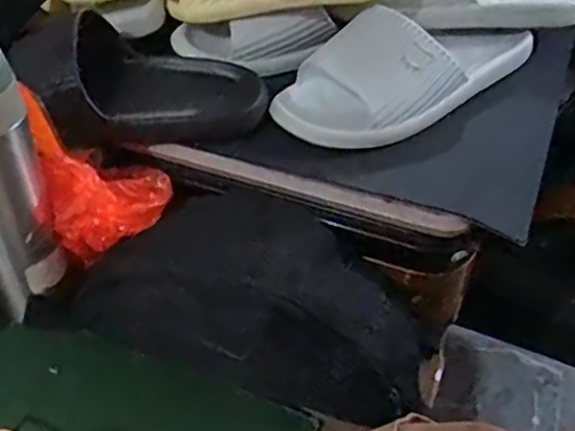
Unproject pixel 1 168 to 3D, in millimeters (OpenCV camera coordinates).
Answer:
(-204, -34, 472)

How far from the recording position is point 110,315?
501 mm

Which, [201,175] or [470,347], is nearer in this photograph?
[201,175]

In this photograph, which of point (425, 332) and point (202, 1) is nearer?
point (425, 332)

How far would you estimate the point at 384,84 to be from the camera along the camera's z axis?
552 mm

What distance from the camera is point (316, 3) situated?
61.3 cm

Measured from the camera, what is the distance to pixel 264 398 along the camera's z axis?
0.486 metres

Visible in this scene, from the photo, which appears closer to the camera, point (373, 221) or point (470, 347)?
point (373, 221)

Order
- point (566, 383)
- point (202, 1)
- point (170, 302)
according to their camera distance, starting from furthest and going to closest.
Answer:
point (566, 383)
point (202, 1)
point (170, 302)

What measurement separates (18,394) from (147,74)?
287 millimetres

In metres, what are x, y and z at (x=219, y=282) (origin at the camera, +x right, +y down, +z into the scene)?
(-0.047, 0.047, 0.465)

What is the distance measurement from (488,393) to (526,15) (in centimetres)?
88.4

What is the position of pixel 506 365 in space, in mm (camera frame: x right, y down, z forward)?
(435, 299, 1337)

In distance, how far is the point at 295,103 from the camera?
0.592 metres

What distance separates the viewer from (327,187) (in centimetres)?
52.7

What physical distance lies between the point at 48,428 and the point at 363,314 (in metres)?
0.241

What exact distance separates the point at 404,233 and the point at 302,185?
8.8 cm

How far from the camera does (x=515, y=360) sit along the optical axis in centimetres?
133.3

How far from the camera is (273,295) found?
459mm

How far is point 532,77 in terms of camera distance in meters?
0.637

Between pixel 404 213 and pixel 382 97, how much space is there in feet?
0.347

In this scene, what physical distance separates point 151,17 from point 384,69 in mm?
257

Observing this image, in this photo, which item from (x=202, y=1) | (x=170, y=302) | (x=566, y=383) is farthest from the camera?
(x=566, y=383)
